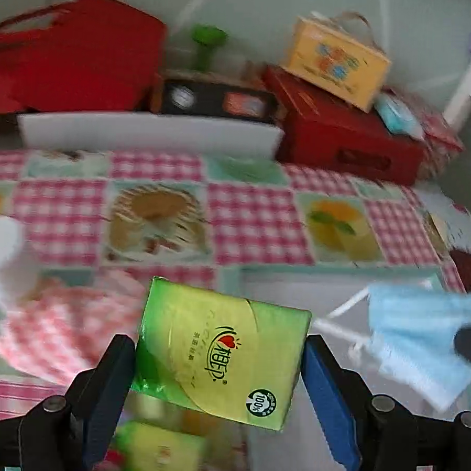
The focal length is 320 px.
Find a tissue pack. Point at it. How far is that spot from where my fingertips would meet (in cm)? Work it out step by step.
Where the fingertips would meet: at (214, 342), depth ≈ 13.1 cm
Tissue pack: at (221, 348), depth ≈ 11.2 cm
Ahead = object depth - fingertip depth = 11.2 - 13.1 = -1.9 cm
Right of the fingertips ≈ 0.3 cm
Down from the fingertips ≈ -0.3 cm
Distance = √(ahead² + right² + down²) = √((-1.9)² + 0.3² + (-0.3)²) = 1.9 cm
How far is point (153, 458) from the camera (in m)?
0.200
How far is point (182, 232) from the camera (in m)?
0.358
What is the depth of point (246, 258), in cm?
35.7
